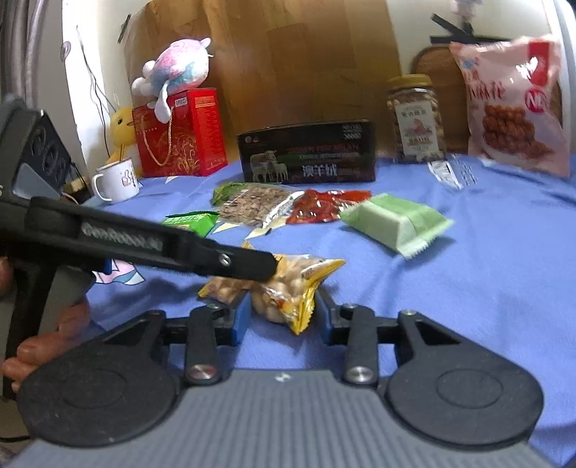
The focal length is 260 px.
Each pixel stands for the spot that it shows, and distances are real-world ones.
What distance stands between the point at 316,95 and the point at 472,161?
1.107 feet

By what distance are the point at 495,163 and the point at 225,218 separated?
1.321ft

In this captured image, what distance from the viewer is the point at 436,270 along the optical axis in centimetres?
15.7

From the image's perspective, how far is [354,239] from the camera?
21.6cm

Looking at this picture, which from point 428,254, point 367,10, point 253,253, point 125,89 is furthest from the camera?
point 125,89

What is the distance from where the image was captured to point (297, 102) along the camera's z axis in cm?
53.5

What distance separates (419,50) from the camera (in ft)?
1.27

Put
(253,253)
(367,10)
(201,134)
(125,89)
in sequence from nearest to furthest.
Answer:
(253,253)
(367,10)
(201,134)
(125,89)

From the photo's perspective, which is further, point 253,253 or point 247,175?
point 247,175

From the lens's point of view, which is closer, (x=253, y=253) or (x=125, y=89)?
(x=253, y=253)

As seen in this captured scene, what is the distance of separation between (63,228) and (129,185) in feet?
1.65

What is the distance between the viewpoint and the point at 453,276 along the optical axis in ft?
0.48

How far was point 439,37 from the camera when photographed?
356 mm

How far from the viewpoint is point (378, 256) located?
0.614ft

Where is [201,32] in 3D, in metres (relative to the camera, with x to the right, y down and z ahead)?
(-0.197, -0.496, 0.514)

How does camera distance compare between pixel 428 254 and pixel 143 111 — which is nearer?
pixel 428 254

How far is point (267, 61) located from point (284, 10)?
12.7 centimetres

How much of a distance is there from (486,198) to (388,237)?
0.493 ft

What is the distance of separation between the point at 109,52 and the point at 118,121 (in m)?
0.35

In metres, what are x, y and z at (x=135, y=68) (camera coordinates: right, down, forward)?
(-0.444, -0.496, 0.621)

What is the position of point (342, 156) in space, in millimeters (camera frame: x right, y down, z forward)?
(83, -100, 345)

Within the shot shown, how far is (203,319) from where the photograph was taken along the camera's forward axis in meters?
0.08

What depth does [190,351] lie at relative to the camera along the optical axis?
65 millimetres
